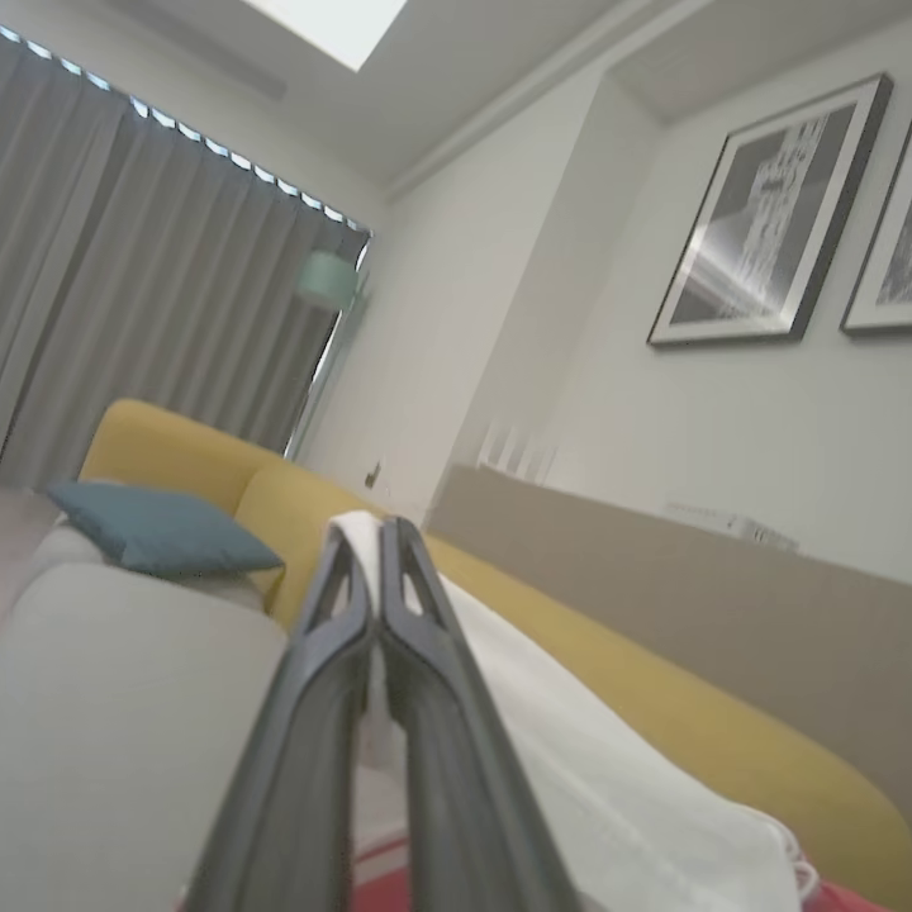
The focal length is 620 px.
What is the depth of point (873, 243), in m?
1.161
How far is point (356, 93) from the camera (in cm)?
284.2
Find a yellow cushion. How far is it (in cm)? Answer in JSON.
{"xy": [751, 758], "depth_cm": 56.6}
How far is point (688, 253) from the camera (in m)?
1.598
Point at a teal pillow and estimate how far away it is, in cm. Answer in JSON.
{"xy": [160, 530], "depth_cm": 149.7}
